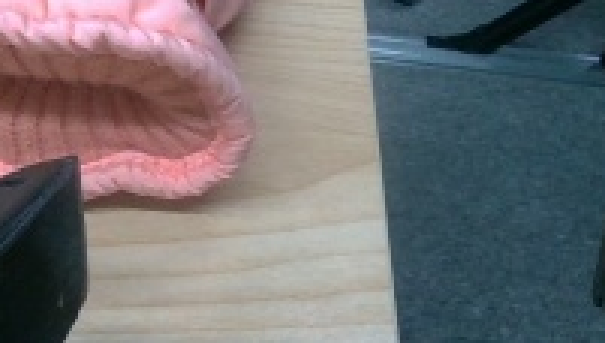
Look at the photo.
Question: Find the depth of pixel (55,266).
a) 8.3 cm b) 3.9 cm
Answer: a

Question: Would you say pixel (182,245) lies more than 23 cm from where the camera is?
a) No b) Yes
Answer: a

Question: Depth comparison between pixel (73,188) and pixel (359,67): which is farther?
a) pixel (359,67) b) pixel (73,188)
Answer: a

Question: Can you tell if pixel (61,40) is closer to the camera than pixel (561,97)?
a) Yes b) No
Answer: a

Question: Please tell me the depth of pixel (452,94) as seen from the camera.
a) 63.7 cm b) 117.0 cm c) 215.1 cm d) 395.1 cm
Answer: b

